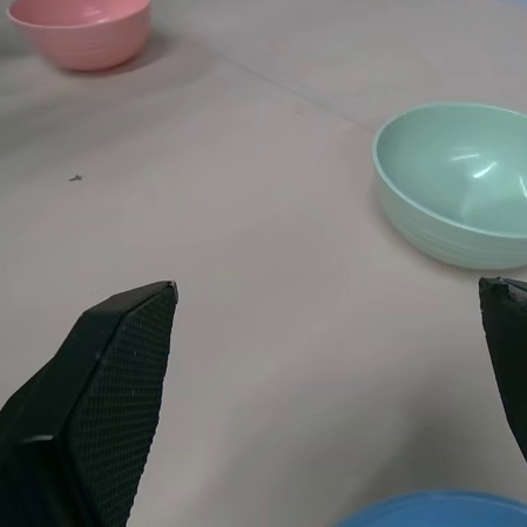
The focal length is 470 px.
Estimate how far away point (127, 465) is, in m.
0.072
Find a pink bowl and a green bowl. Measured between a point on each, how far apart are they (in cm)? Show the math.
Pink bowl: at (83, 39), depth: about 38.5 cm
Green bowl: at (487, 187), depth: about 29.1 cm
Offset across the image: about 32.7 cm
Depth offset = 38.5 - 29.1 = 9.4 cm
Total distance = sqrt(offset across the image^2 + depth offset^2) = sqrt(32.7^2 + 9.4^2) = 34.0 cm
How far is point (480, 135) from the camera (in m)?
0.295
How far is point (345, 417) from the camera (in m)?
0.198
